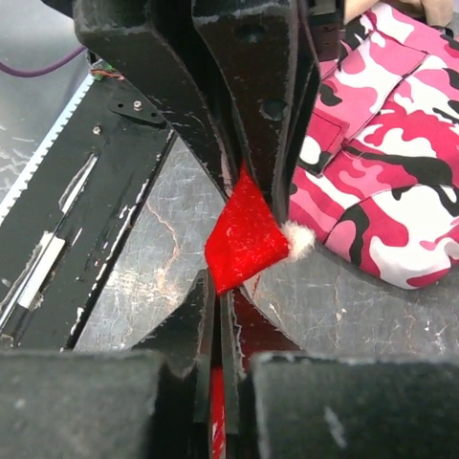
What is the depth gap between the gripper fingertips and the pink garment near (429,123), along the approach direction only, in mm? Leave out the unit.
268
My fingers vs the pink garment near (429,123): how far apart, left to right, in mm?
212 right
